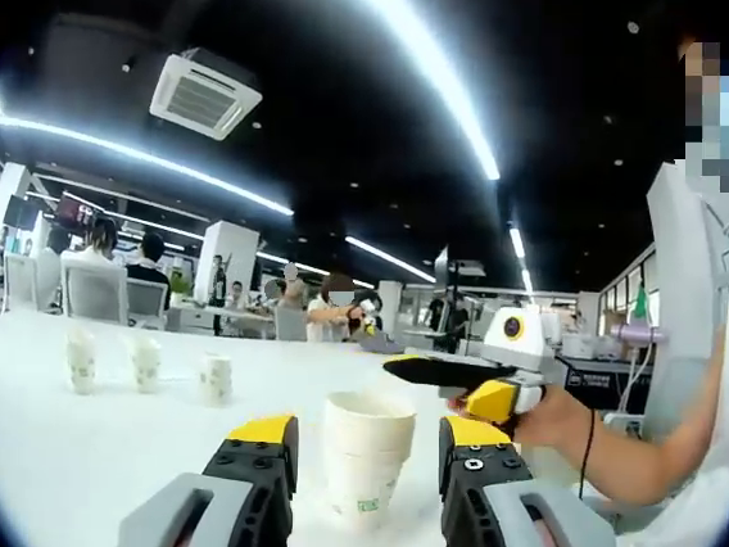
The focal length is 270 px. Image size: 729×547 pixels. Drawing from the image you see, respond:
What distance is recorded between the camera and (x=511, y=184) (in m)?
2.818

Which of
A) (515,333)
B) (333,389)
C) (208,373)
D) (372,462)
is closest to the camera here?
(372,462)

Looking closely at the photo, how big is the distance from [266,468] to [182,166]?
432.9cm

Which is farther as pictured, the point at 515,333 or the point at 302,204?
the point at 302,204

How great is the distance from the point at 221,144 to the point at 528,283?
6.536 m

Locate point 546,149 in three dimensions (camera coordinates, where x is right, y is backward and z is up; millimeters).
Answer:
(1777, -2060, 1284)

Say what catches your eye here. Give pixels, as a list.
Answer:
- white desk (82,450)

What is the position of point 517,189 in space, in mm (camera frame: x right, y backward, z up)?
(1864, -2854, 1074)

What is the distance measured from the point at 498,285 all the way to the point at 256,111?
597.8 centimetres

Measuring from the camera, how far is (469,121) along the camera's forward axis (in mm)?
1875

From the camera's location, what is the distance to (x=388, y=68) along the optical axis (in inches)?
68.45

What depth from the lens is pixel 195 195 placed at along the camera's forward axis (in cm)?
444.3

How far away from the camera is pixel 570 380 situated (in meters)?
1.956

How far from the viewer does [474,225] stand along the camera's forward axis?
4050mm

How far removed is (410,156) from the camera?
2.843 meters

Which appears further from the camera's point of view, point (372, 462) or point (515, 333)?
point (515, 333)

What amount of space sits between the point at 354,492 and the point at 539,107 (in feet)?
8.566

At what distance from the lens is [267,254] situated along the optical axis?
241.79 inches
